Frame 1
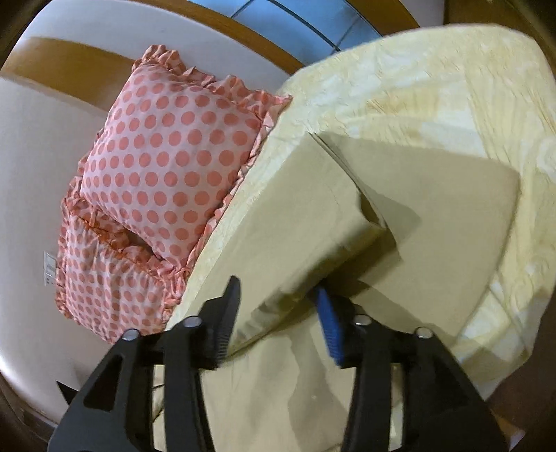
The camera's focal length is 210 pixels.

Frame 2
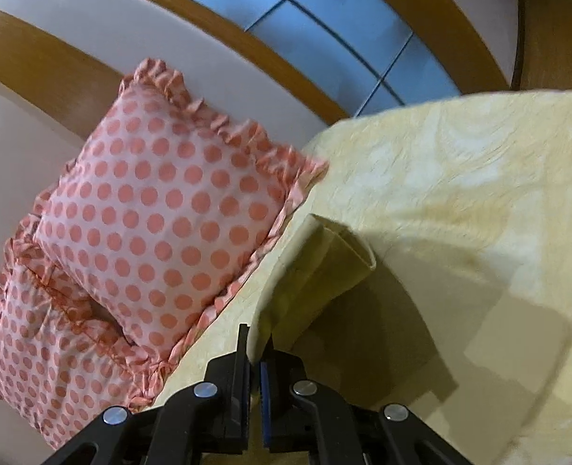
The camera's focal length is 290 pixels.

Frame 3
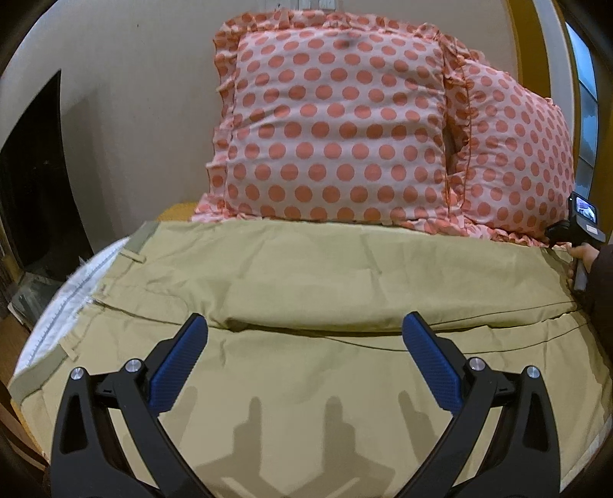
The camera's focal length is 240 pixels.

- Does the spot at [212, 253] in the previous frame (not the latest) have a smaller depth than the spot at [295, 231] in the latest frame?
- no
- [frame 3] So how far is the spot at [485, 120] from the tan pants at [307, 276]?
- about 47 cm
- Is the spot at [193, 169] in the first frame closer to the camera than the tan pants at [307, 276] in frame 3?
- no
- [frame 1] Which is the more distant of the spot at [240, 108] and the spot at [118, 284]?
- the spot at [118, 284]
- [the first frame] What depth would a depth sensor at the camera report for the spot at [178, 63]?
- about 38 cm
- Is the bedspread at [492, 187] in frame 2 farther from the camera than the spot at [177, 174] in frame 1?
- no
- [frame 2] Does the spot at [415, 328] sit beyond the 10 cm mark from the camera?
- yes
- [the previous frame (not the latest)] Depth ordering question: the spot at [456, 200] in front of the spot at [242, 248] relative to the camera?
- yes
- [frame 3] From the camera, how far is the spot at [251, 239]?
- about 34 cm
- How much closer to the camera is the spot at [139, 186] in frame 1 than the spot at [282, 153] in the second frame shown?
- 13 cm
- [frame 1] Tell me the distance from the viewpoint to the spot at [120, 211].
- about 38 cm
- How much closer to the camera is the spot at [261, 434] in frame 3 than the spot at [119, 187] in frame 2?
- 27 cm
